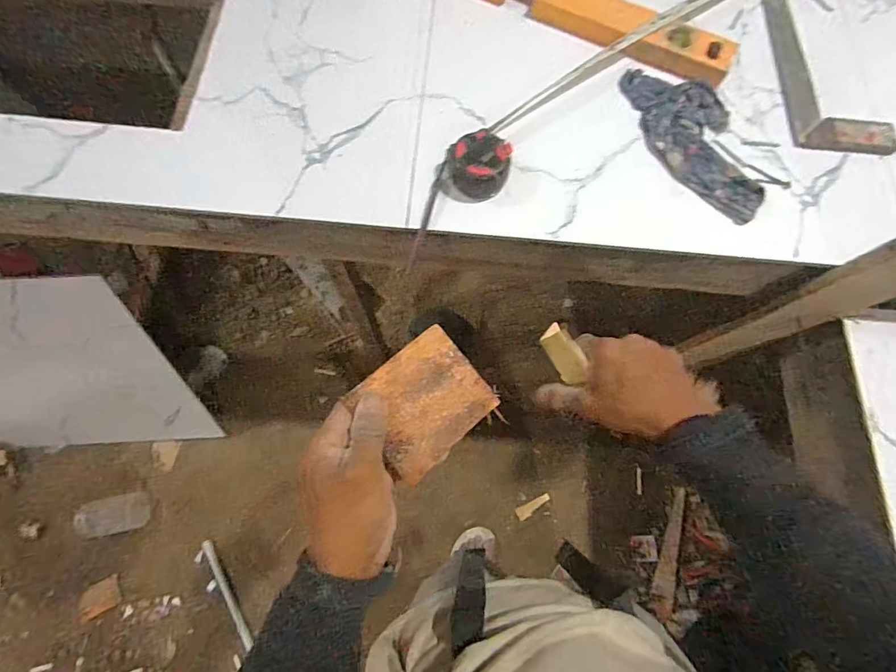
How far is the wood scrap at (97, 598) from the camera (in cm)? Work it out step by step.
Endpoints: (78, 610), (120, 587)
Real span ≈ 11.7 cm
Apparent span = √((120 − 78)² + (610 − 587)²) = 48 px
Focal length ≈ 450 px
Depth = focal length × real span / apparent span = 450 × 11.7 / 48 = 109.7 cm
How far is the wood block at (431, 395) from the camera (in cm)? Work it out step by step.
Endpoints: (388, 470), (489, 385)
Real span ≈ 10.5 cm
Apparent span = √((489 − 388)² + (470 − 385)²) = 132 px
Depth = focal length × real span / apparent span = 450 × 10.5 / 132 = 35.8 cm
